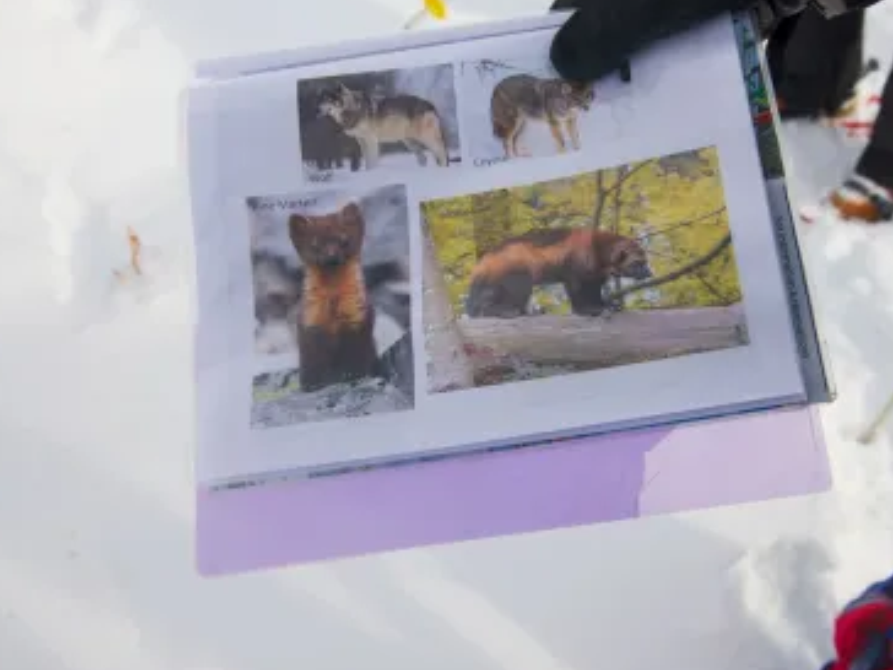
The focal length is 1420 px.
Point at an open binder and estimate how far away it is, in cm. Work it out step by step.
Location: (489, 290)
Edge pixels: (199, 320), (798, 266)
Apparent size = √((798 − 199)² + (320 − 266)²) = 601 px
Actual size ≈ 27.9 cm
Depth = focal length × actual size / apparent size = 1420 × 27.9 / 601 = 65.9 cm
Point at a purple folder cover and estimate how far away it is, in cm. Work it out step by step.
Location: (511, 492)
Edge pixels: (197, 536), (825, 452)
Apparent size = √((825 − 197)² + (536 − 452)²) = 634 px
Actual size ≈ 28.6 cm
Depth = focal length × actual size / apparent size = 1420 × 28.6 / 634 = 64.1 cm
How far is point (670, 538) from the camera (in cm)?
92.5
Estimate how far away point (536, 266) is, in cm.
66.6
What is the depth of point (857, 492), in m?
0.944
